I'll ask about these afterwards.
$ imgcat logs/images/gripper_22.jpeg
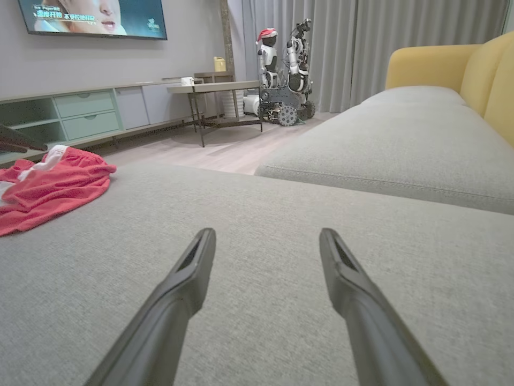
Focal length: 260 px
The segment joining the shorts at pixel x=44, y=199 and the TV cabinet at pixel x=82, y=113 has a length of 1.93 m.
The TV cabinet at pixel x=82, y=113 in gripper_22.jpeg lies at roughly 1.90 m from the camera.
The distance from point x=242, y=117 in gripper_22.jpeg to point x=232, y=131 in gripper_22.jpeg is 0.77 m.
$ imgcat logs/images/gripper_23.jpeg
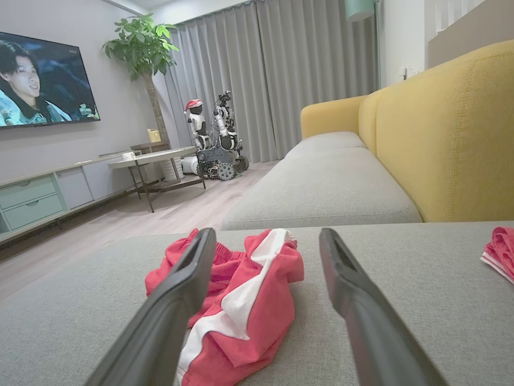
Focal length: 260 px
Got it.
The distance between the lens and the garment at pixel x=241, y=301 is 0.23 m.
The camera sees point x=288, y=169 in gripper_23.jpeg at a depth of 1.17 m.
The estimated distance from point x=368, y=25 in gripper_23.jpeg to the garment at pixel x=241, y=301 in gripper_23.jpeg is 3.87 m.
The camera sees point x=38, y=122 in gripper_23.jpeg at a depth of 2.23 m.
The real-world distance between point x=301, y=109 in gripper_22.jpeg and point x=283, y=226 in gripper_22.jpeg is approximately 2.87 m.
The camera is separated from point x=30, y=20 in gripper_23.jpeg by 2.26 m.
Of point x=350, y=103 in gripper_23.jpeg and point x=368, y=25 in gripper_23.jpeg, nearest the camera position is point x=350, y=103 in gripper_23.jpeg.
